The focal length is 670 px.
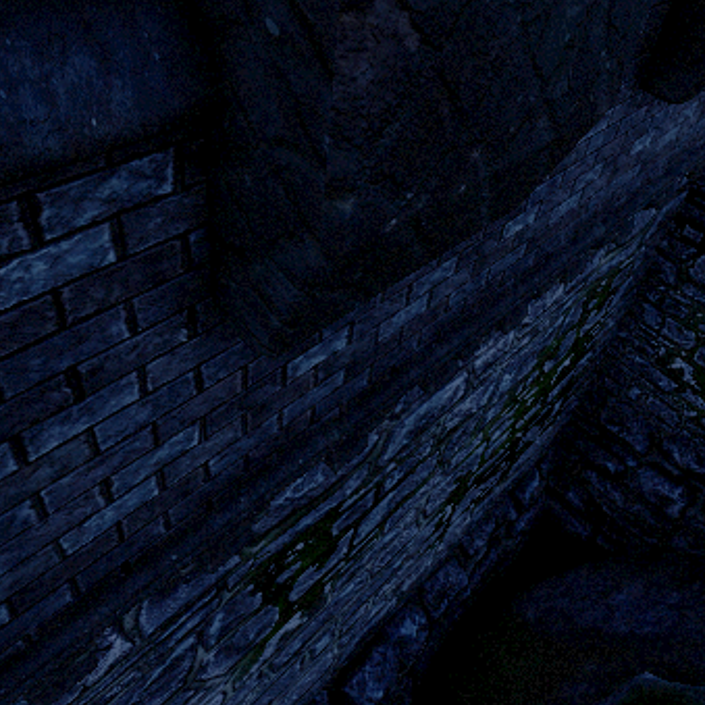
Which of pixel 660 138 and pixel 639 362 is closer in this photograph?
pixel 660 138

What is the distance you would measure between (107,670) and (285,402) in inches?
105

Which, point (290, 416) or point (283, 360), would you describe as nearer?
point (283, 360)

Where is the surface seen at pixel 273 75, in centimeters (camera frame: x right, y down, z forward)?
(-17, -60, 137)

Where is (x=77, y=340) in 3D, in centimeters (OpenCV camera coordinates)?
(-75, -5, 191)

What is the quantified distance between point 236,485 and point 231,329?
3.37 feet

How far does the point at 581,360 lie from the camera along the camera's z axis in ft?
33.4

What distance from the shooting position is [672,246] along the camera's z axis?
940cm

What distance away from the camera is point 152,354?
2174mm

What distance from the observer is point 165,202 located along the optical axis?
179cm

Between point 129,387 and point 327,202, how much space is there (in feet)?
3.50

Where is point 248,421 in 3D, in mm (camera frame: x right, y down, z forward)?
(-418, 258, 2877)

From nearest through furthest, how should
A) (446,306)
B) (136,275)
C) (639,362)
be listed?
1. (136,275)
2. (446,306)
3. (639,362)

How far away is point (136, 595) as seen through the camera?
299cm

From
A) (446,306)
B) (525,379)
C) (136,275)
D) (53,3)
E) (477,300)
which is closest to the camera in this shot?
(53,3)

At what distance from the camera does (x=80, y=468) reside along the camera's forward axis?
7.52 ft

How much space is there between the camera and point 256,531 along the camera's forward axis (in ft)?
16.5

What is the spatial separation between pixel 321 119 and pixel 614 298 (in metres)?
8.87

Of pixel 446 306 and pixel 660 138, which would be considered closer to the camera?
pixel 446 306

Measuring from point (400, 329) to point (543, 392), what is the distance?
21.6 ft

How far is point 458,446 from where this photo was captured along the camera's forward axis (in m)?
7.75

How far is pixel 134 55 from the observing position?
1424 mm

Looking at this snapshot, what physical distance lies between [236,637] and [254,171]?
528cm
